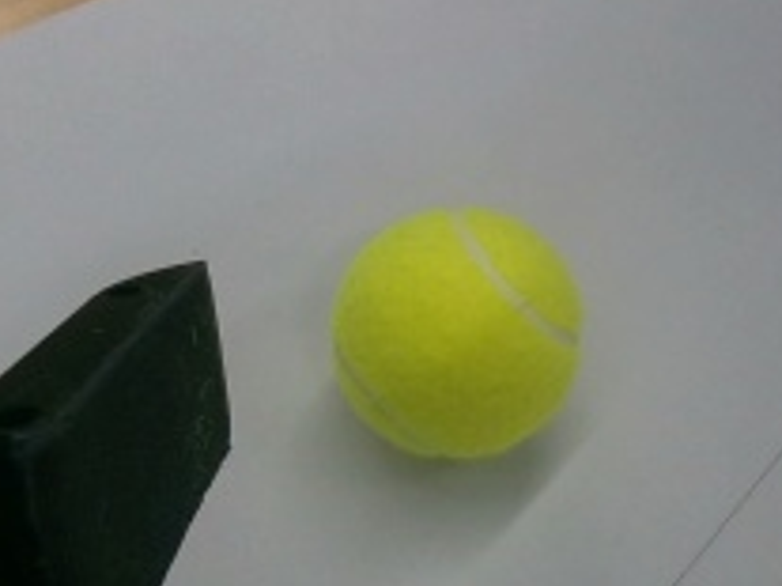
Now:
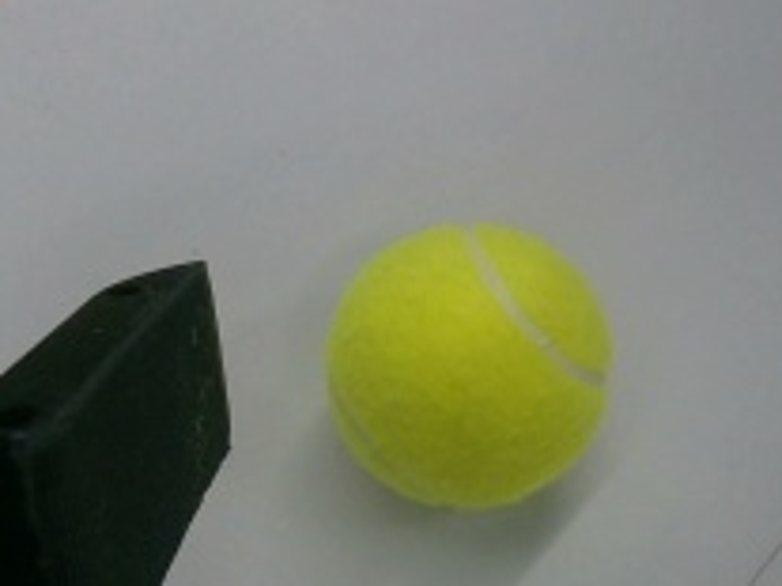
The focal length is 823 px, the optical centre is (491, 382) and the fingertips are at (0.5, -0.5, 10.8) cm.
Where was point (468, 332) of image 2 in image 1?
[454, 292]
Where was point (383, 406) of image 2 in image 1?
[381, 360]
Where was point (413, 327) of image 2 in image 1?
[406, 290]
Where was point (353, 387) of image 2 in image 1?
[355, 346]
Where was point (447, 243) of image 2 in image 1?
[435, 221]
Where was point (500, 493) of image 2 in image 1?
[487, 441]
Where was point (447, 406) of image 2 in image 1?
[437, 357]
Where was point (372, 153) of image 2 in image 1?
[369, 159]
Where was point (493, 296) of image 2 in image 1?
[475, 262]
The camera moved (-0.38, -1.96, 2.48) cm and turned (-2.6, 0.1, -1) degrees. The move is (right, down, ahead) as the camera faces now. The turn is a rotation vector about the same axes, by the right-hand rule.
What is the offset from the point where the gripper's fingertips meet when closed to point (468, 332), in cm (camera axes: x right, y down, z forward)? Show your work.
Same point in image 1: (454, 292)
Lens distortion: small
Without the rotation = (454, 292) rotated by (2.6, -0.1, 1) degrees = (454, 253)
Parallax in y = 253 - 332 = -79 px
Pixels from centre = 253 - 382 = -129 px
Depth = (focal length * move down - pixels from centre * move ahead) / parallax = (823 * (-1.96) - (-129) * 2.48) / (-79) = (-1613.08 - (-319.92)) / (-79) = -1293.16 / (-79) = 16.4 cm
Right of the camera = (x - centre x) * depth / focal length = (468 - 491) * 16.4 / 823 = -0.5 cm
Down from the camera = (y - centre y) * depth / focal length = (332 - 382) * 16.4 / 823 = -1.0 cm
From the fingertips = (right, down, depth) - fingertips = (-0.5, -1.0, 16.4) - (0.5, -0.5, 10.8) = (-1.0, -0.5, 5.6) cm
Would the fingertips close on that exact spot? no
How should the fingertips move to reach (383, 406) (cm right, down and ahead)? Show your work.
Same point in image 1: (381, 360)
Lens distortion: small
Without the rotation = (381, 360) rotated by (2.6, -0.1, 1) degrees = (380, 321)
Parallax in y = 321 - 406 = -85 px
Pixels from centre = 321 - 382 = -61 px
Depth = (focal length * move down - pixels from centre * move ahead) / parallax = (823 * (-1.96) - (-61) * 2.48) / (-85) = (-1613.08 - (-151.28)) / (-85) = -1461.8 / (-85) = 17.2 cm
Right of the camera = (x - centre x) * depth / focal length = (383 - 491) * 17.2 / 823 = -2.3 cm
Down from the camera = (y - centre y) * depth / focal length = (406 - 382) * 17.2 / 823 = 0.5 cm
From the fingertips = (right, down, depth) - fingertips = (-2.3, 0.5, 17.2) - (0.5, -0.5, 10.8) = (-2.8, 1.0, 6.4) cm
Would the fingertips close on that exact spot? no
